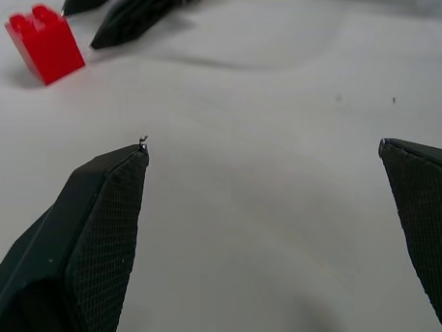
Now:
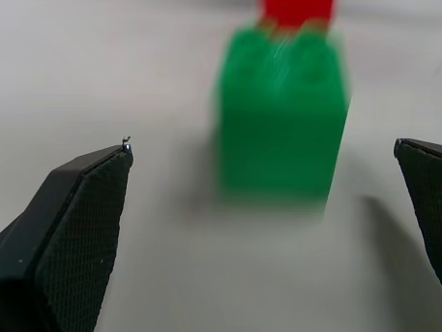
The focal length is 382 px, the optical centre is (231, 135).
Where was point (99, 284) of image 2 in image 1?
on the gripper
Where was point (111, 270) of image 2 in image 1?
on the gripper
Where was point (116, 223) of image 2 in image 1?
on the gripper
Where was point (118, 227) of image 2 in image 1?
on the gripper
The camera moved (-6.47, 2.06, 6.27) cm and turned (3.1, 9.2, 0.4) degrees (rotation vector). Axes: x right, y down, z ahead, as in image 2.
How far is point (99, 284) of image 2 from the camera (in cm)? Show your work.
In image 1: it moves with the camera, so can't triangulate
Estimated depth ~ 7.5 cm
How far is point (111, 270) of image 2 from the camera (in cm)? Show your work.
In image 1: it moves with the camera, so can't triangulate
Estimated depth ~ 8.4 cm
